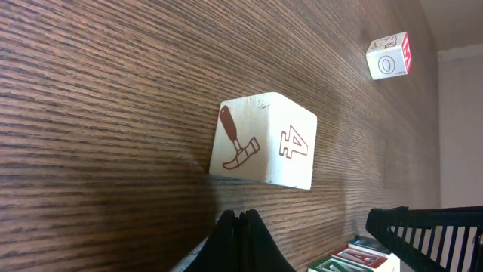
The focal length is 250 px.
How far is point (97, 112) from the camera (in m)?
0.07
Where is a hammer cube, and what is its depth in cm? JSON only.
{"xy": [263, 140], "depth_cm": 7.9}
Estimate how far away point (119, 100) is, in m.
0.07
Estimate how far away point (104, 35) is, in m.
0.07
